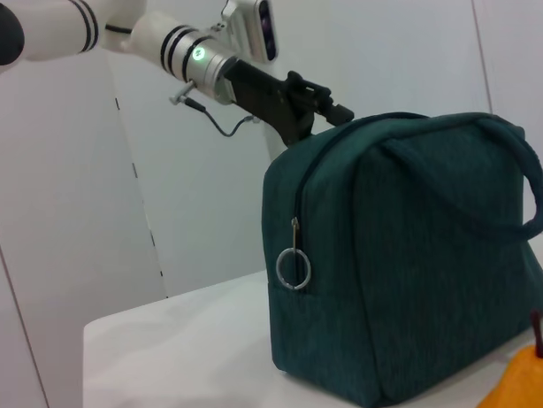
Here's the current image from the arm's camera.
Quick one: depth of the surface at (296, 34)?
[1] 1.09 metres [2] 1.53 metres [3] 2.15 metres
1
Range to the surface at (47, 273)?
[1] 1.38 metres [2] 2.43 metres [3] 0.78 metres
1
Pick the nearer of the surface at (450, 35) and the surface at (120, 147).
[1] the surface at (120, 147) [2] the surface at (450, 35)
2
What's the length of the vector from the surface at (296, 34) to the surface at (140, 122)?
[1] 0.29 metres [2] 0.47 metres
2
